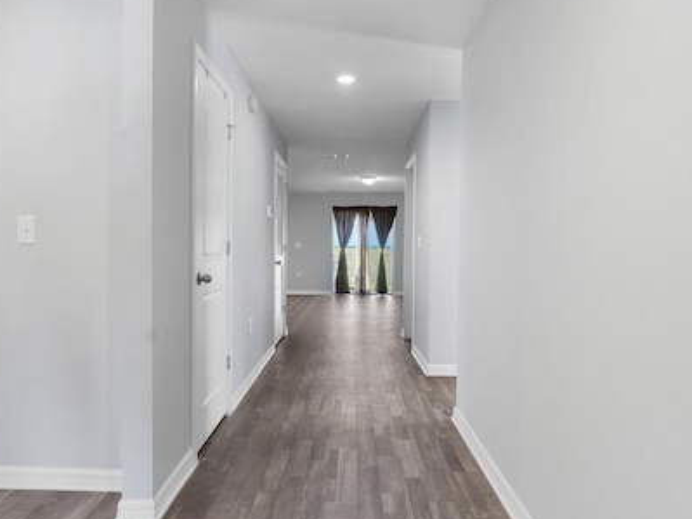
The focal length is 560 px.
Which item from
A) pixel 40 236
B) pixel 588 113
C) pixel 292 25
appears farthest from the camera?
pixel 292 25

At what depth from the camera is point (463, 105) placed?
11.8ft

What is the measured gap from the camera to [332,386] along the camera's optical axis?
4.64 meters

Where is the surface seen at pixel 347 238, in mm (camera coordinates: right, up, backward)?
(32, 525, -13794)

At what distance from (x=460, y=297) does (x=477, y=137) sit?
1.04 meters

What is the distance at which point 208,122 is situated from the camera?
3195 millimetres

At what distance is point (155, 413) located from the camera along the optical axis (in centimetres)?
232

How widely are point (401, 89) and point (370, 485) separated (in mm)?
3224

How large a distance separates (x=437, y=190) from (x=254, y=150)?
65.5 inches

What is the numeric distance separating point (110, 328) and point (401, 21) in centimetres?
233

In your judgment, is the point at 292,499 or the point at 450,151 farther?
the point at 450,151

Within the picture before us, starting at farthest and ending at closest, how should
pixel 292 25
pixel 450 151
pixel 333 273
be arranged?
pixel 333 273 → pixel 450 151 → pixel 292 25

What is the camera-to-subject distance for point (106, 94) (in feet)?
8.42

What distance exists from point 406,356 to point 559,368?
13.6ft

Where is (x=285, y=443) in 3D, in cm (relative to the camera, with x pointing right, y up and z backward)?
(-36, -107, -324)

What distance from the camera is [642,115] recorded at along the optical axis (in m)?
1.38

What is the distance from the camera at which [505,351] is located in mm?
2540

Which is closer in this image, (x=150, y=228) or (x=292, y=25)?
(x=150, y=228)

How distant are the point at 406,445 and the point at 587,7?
7.98 feet

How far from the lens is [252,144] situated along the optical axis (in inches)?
187

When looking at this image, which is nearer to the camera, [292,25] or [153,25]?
[153,25]

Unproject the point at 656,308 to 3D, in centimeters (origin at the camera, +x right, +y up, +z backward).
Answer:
(73, -11, -132)

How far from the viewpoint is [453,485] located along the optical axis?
8.88 feet
